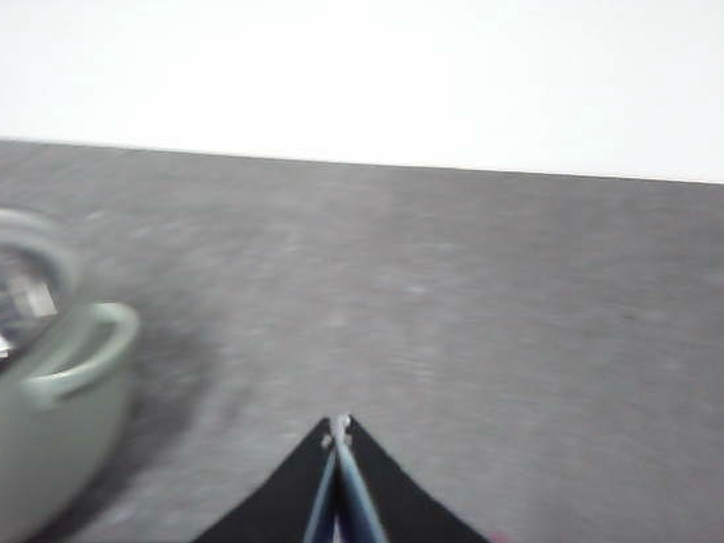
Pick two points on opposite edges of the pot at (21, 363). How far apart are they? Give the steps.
Physical span ≈ 22.3 cm
Edges: (21, 211), (21, 542)
Span in pixels = 542 - 211 = 331 px
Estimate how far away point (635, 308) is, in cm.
53.3
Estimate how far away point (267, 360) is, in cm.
50.4
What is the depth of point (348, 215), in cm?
69.3
